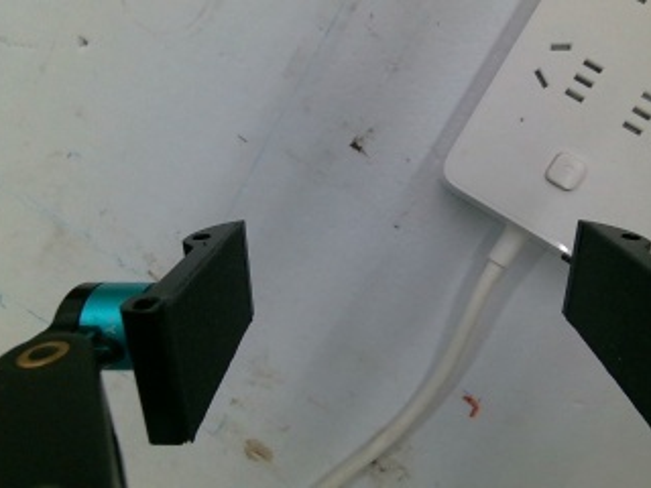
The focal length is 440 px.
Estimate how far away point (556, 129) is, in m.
0.17
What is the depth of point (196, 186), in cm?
22.5
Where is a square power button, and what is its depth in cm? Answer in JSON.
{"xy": [566, 171], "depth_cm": 17.1}
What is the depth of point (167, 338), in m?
0.07
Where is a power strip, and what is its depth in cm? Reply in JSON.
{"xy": [629, 80], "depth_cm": 16.7}
